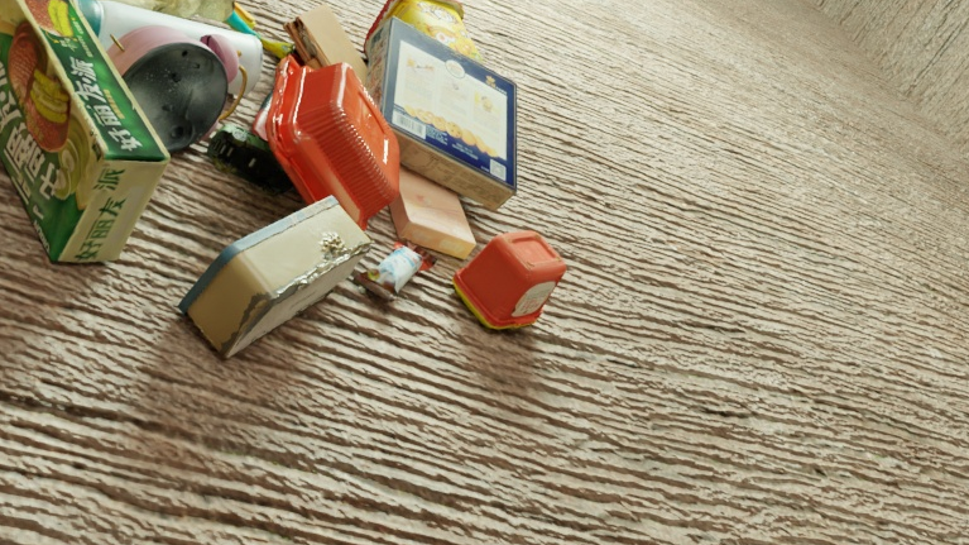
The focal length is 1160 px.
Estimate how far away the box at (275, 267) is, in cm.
95.1
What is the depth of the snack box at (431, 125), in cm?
130.0
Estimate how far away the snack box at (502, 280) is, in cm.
115.2
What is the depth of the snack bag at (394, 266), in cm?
110.9
